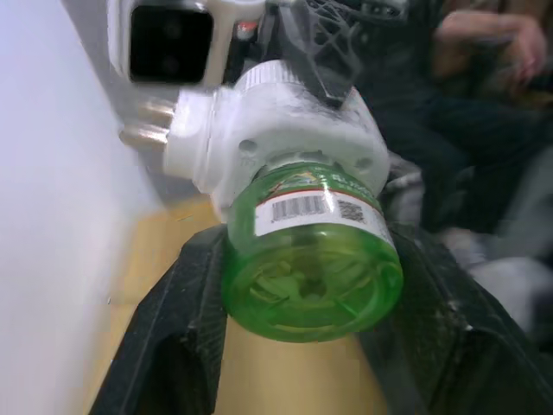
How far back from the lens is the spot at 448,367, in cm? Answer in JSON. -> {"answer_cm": 6.2}
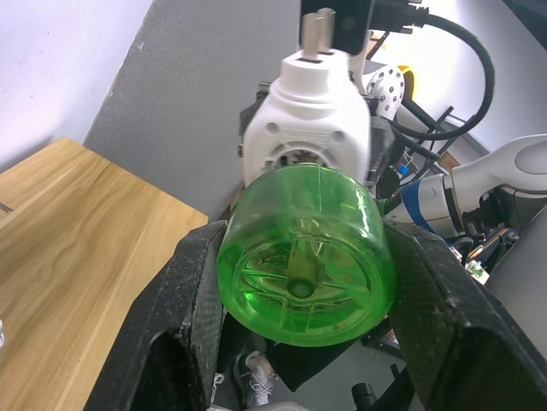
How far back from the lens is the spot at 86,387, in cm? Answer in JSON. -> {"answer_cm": 29.6}
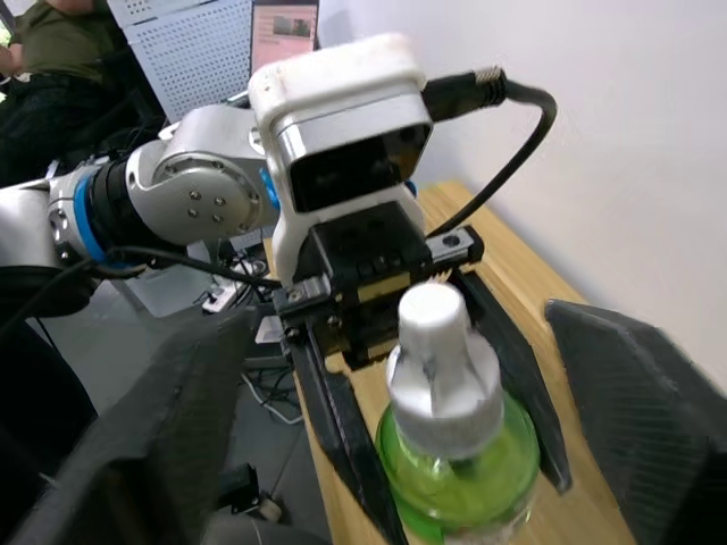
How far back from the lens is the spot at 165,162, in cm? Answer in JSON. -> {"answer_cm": 20.8}
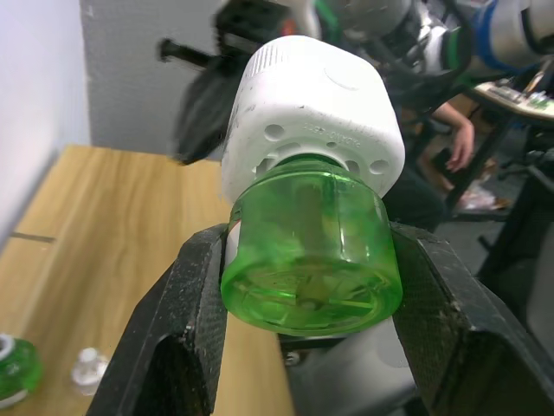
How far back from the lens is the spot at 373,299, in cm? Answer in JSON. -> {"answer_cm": 7.7}
